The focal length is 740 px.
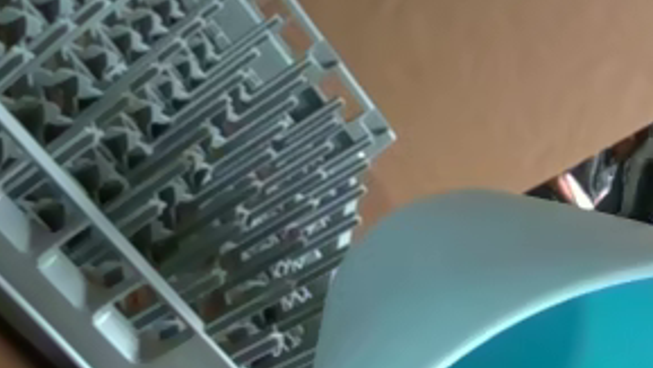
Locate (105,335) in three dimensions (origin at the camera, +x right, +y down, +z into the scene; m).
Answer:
(-0.113, 0.077, 0.372)

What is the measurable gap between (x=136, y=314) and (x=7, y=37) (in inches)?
9.28

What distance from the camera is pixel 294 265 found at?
26.61 inches

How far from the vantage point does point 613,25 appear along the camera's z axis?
35.55 inches

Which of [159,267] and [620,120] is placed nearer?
[159,267]

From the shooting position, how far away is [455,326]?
76mm

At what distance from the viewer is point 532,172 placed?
0.994 metres

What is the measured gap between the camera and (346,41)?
3.134 feet

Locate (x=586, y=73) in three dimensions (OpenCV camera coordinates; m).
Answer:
(0.327, -0.140, 0.930)

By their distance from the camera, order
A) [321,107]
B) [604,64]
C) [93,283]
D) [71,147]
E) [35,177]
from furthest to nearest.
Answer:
[604,64], [321,107], [71,147], [93,283], [35,177]

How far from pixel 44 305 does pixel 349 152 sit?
46.7 cm

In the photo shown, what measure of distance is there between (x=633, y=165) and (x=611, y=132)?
0.674m

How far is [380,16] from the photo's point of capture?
36.91 inches

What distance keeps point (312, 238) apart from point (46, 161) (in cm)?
37.1

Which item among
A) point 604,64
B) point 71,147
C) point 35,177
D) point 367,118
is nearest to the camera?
point 35,177

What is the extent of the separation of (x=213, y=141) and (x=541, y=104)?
19.38 inches

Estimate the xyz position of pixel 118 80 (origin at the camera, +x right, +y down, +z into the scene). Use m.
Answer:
(-0.162, -0.081, 0.567)

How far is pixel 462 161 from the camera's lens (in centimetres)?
100.0

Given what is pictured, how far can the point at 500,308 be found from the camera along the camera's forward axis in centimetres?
7.5

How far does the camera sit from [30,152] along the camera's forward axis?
0.329 metres

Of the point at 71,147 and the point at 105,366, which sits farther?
the point at 71,147

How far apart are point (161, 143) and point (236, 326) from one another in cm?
15.5

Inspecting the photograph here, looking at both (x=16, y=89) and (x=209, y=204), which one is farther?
(x=209, y=204)
